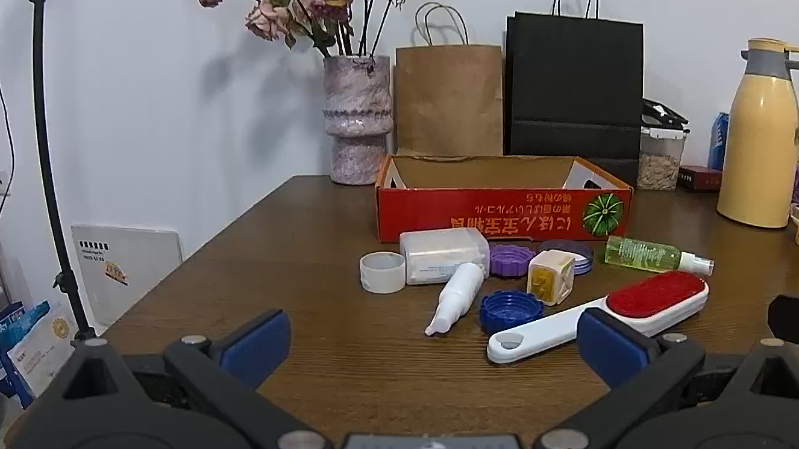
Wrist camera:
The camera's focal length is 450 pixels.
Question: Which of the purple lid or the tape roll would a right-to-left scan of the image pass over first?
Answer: the purple lid

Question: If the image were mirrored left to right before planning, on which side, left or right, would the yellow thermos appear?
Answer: left

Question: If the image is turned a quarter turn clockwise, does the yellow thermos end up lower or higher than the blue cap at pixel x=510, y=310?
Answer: lower

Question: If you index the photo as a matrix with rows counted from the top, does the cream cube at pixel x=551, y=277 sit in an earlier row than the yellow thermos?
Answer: no

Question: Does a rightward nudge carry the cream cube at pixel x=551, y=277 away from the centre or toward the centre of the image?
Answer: away from the centre

